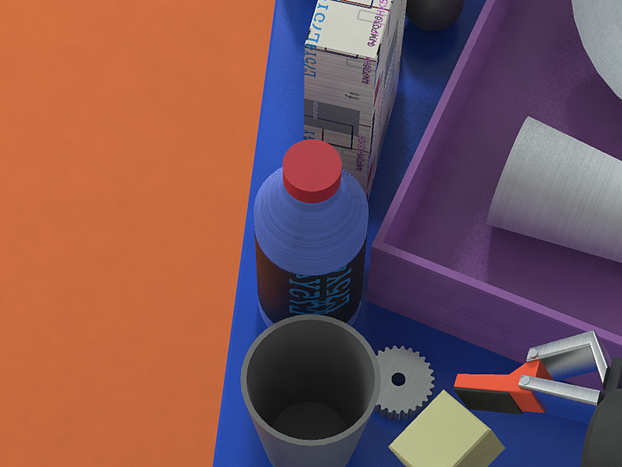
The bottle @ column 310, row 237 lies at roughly 871mm from the camera.
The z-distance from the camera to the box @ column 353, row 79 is 883mm.
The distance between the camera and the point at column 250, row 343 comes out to 985mm.
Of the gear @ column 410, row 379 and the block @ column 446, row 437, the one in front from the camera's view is the block.
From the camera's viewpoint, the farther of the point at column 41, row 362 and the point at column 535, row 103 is the point at column 41, row 362.
